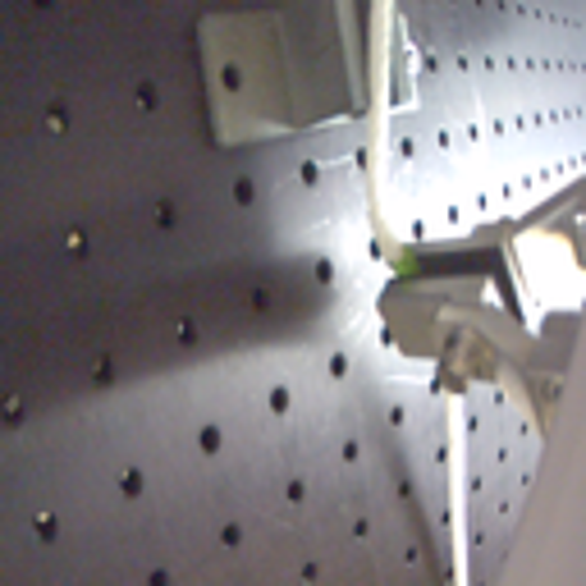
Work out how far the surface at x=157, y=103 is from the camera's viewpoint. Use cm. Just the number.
12.2
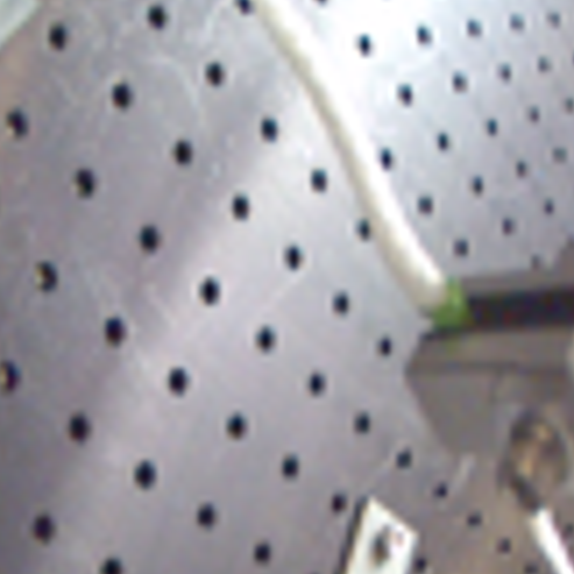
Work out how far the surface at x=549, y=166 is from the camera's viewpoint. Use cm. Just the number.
35.5
